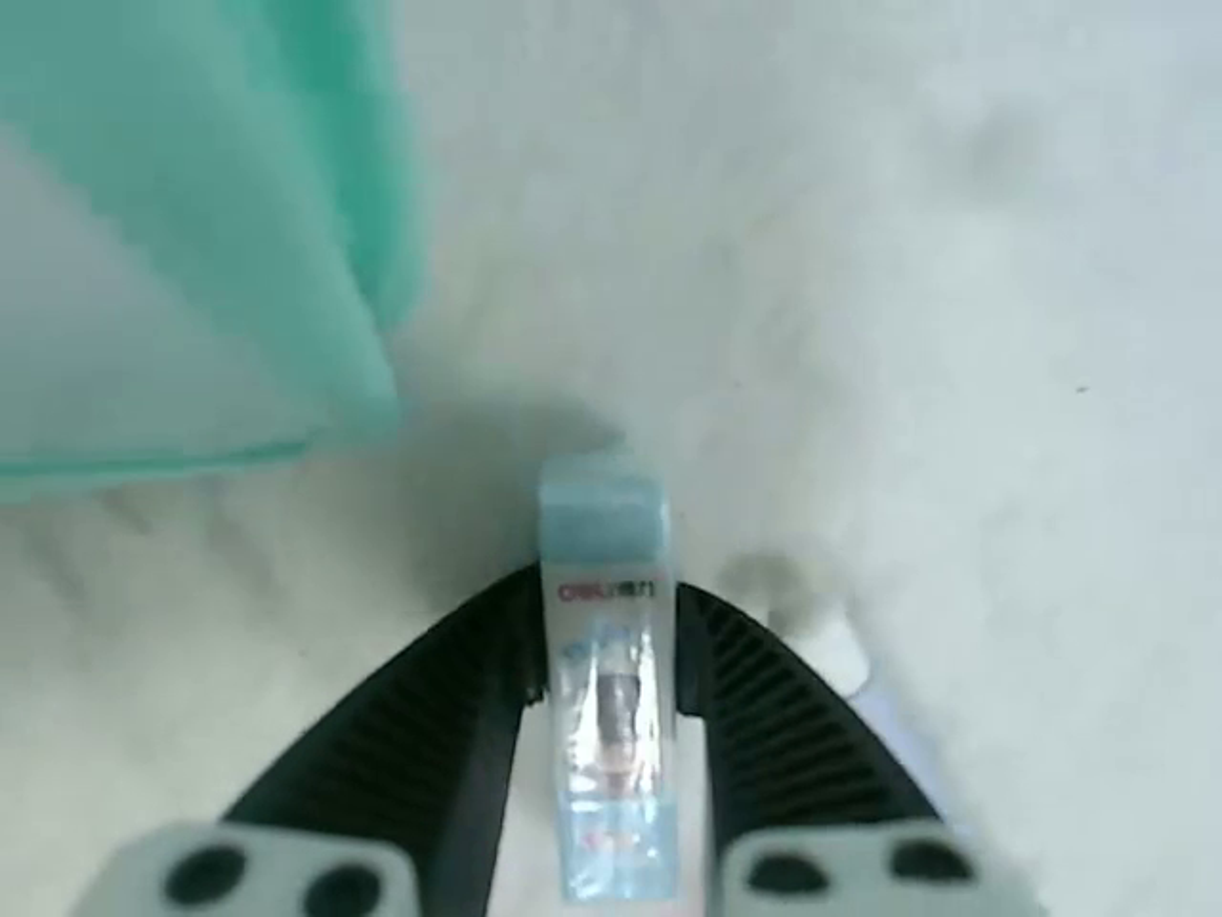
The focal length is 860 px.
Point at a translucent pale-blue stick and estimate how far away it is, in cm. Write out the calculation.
Location: (611, 747)
Edge pixels: (548, 683), (675, 677)
Size in pixels = sqrt((675 - 548)**2 + (683 - 677)**2) = 127 px
Real size ~ 1.9 cm
Depth = focal length * real size / size in pixels = 860 * 1.9 / 127 = 12.9 cm
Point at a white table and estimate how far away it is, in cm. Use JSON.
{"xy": [917, 287], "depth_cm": 14.6}
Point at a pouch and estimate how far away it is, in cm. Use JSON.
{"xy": [193, 213], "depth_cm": 14.0}
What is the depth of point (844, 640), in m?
0.163
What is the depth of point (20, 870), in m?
0.151
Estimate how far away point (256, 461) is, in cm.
14.4
